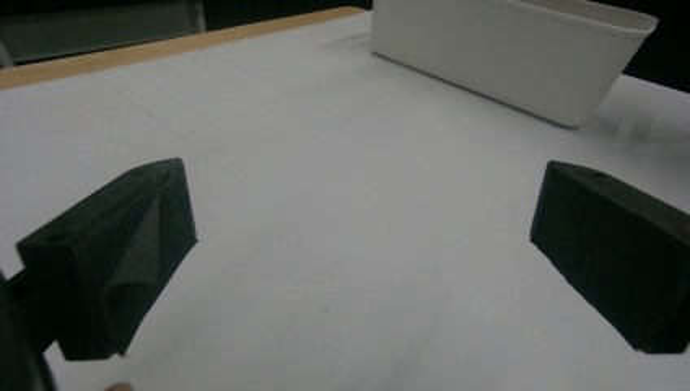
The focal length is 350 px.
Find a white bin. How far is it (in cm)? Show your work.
Pixel: (523, 56)
Edges: (373, 19), (621, 73)
Size in the image = sqrt((621 - 373)^2 + (73 - 19)^2) = 254 px
True size ≈ 31.6 cm
Distance from the camera = focal length * true size / size in the image = 350 * 31.6 / 254 = 43.5 cm
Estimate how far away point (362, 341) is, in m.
0.212
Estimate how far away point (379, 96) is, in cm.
46.1
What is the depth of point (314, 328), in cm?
21.6
